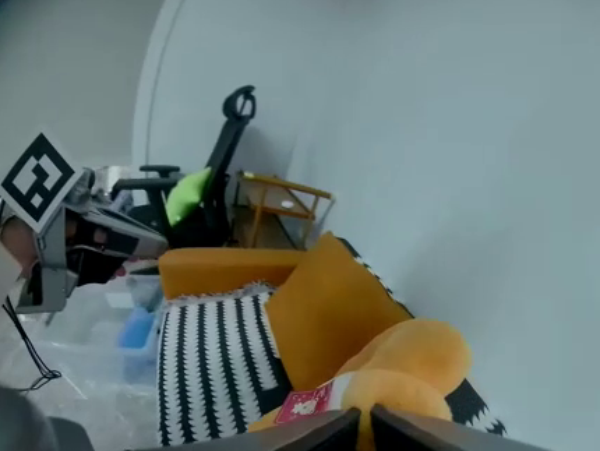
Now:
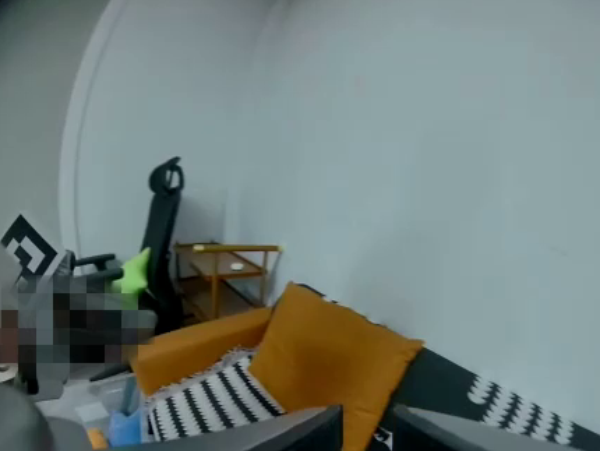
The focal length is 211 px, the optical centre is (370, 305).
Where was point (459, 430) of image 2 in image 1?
on the gripper
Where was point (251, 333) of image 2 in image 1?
[277, 271]
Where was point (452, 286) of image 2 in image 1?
[493, 285]
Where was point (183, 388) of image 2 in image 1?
[200, 302]
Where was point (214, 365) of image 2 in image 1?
[235, 290]
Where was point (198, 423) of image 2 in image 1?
[198, 338]
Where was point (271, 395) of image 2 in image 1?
[274, 336]
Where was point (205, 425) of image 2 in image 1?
[204, 342]
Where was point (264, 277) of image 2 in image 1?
[311, 221]
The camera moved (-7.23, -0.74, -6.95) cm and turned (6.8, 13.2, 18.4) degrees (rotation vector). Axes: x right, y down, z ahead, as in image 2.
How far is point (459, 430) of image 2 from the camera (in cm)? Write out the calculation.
In image 1: it moves with the camera, so can't triangulate
Depth ~ 7.5 cm
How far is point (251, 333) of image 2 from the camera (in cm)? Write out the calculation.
In image 1: (277, 271)
Lens distortion: too large to triangulate
Depth ~ 73.0 cm
